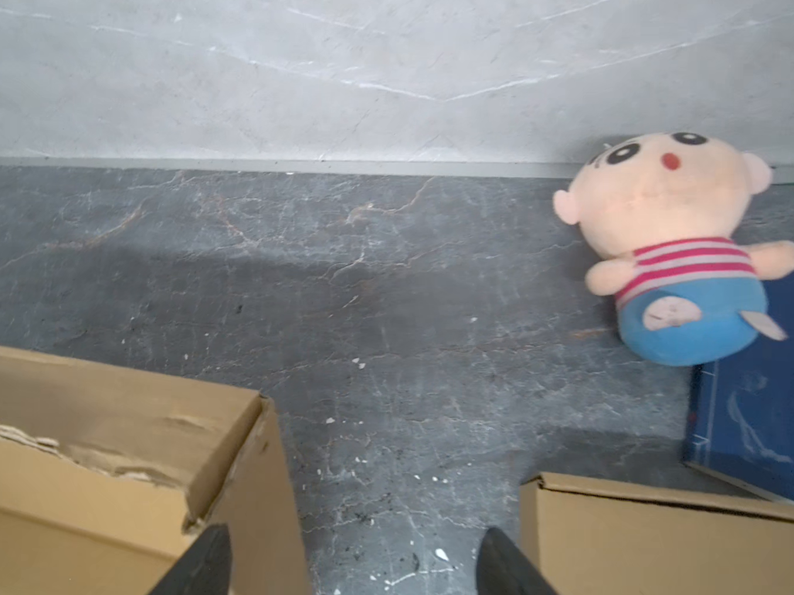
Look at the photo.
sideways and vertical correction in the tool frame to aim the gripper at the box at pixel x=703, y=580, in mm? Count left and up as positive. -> (-192, -127)
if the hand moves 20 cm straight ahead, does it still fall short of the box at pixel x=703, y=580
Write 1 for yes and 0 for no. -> 0
